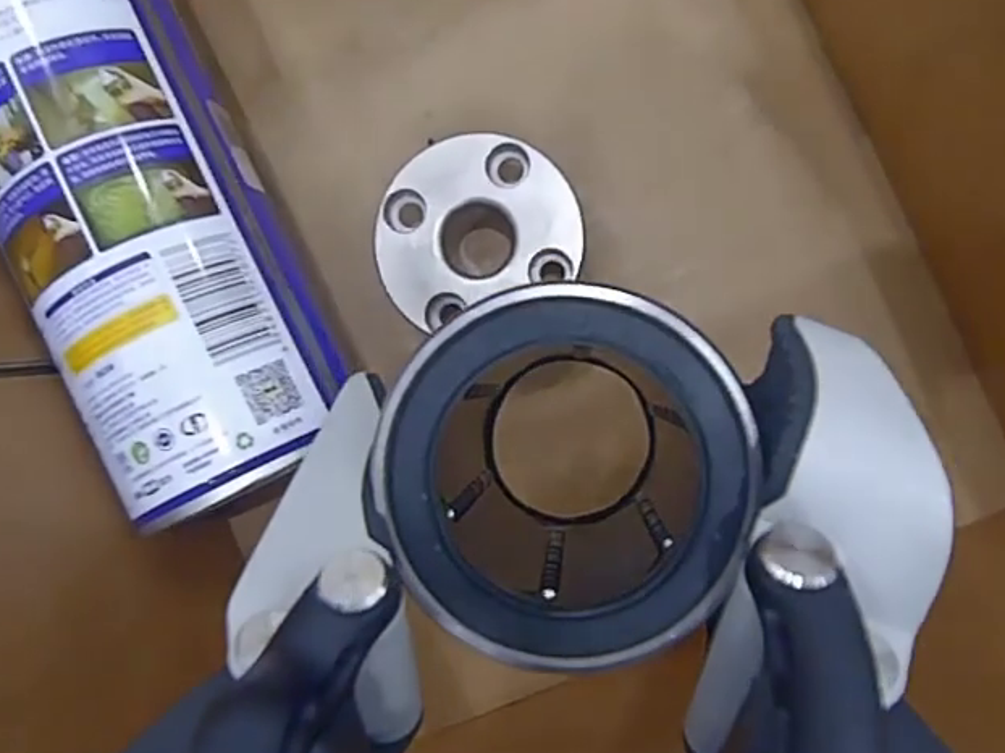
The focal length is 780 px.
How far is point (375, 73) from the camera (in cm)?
22.2
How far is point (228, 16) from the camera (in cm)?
22.5
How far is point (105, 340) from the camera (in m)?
0.170
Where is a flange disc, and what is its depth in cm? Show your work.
Position in the image: (480, 230)
Opposite edges: (375, 260), (569, 185)
Span in the image = sqrt((569 - 375)^2 + (260 - 185)^2) = 208 px
Actual span ≈ 5.4 cm
Distance from the camera = focal length * actual span / span in the image = 780 * 5.4 / 208 = 20.2 cm
